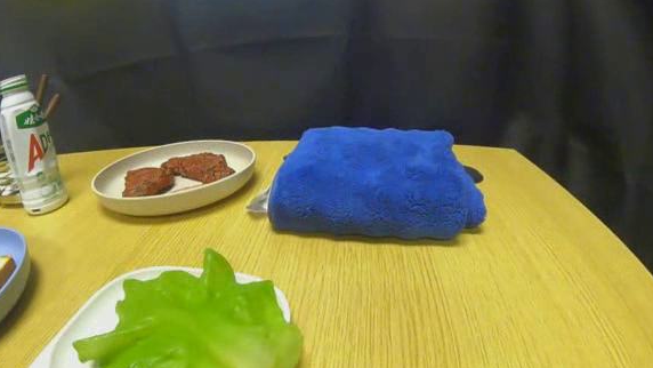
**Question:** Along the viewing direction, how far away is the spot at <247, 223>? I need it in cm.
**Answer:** 35.9 cm

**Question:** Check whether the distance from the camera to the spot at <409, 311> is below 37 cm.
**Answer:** yep

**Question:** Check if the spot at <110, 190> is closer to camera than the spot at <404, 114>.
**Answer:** yep

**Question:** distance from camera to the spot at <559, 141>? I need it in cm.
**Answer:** 67.7 cm

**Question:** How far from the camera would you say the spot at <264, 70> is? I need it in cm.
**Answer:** 68.1 cm

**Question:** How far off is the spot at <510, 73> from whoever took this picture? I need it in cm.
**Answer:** 67.4 cm

